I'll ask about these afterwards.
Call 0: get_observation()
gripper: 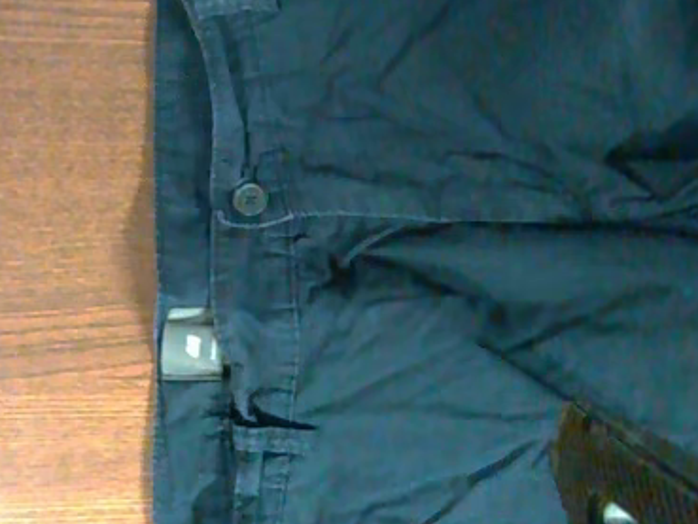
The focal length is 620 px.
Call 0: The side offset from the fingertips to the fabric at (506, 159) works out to 12.8 centimetres to the right.
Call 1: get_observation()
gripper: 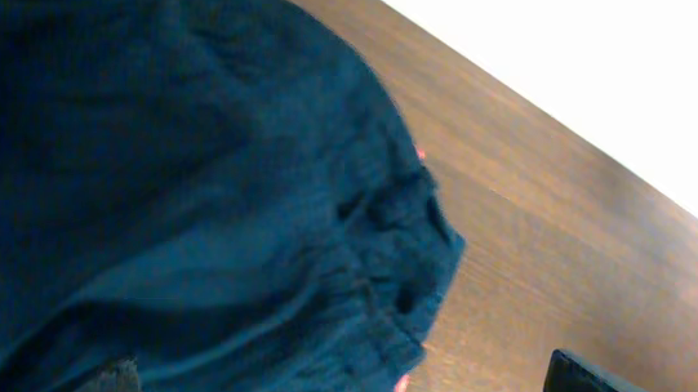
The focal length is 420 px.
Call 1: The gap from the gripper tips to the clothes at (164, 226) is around 10.0 centimetres.
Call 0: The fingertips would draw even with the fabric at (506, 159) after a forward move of 23.2 centimetres.
